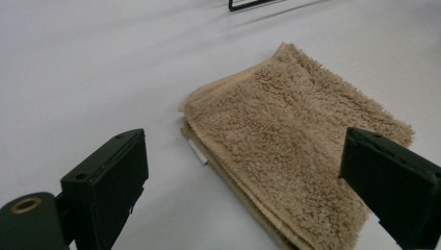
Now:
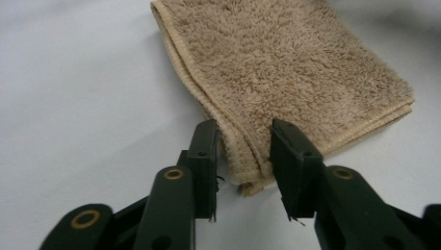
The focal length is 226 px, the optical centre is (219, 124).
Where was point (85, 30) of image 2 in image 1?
[246, 52]
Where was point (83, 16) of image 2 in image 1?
[242, 43]
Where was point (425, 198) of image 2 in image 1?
out of view
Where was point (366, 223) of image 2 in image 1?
on the gripper
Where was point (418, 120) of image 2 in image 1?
out of view
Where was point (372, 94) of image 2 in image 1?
out of view
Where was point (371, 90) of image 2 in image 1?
out of view
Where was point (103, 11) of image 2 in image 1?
[254, 41]
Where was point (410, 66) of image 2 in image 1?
out of view
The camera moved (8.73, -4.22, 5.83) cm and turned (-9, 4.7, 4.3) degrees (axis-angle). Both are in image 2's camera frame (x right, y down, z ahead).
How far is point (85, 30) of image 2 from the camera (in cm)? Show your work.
Match in image 1: (246, 52)
Lens distortion: small
Corrected for the turn = (246, 52) rotated by (9, -4.7, -4.3) degrees = (221, 10)
Parallax in x = 221 - 85 = 136 px
Pixels from centre = 221 - 219 = 2 px
Depth = (focal length * move right - pixels from centre * move ahead) / parallax = (226 * 8.73 - 2 * 5.83) / 136 = (1972.98 - 11.66) / 136 = 1961.32 / 136 = 14.4 cm
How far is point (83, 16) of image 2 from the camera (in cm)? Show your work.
Match in image 1: (242, 43)
Lens distortion: small
Corrected for the turn = (242, 43) rotated by (9, -4.7, -4.3) degrees = (216, 0)
Parallax in x = 216 - 83 = 133 px
Pixels from centre = 216 - 219 = -3 px
Depth = (focal length * move right - pixels from centre * move ahead) / parallax = (226 * 8.73 - (-3) * 5.83) / 133 = (1972.98 - (-17.49)) / 133 = 1990.47 / 133 = 15.0 cm
